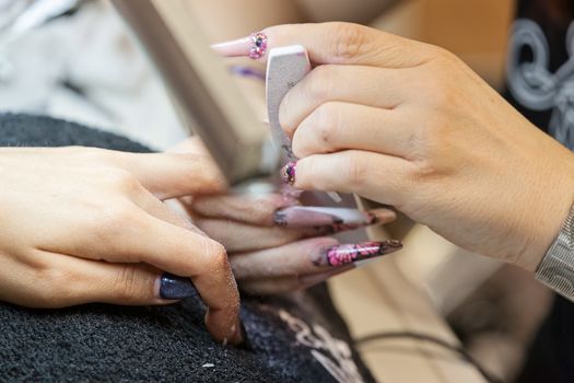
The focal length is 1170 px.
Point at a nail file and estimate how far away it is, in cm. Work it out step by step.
Pixel: (279, 86)
Opposite edges: (281, 47), (334, 200)
Span in the image = √((334 - 281)² + (200 - 47)²) = 162 px
Actual span ≈ 9.3 cm
Distance from the camera = focal length × actual span / span in the image = 1170 × 9.3 / 162 = 67.2 cm
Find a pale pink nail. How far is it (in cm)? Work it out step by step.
Pixel: (244, 46)
Opposite edges: (213, 49), (266, 44)
Span in the image = √((266 - 213)² + (49 - 44)²) = 53 px
Actual span ≈ 3.1 cm
Distance from the camera = focal length × actual span / span in the image = 1170 × 3.1 / 53 = 68.4 cm
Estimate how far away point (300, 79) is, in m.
0.684
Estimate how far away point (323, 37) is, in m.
0.688
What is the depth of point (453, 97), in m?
0.721
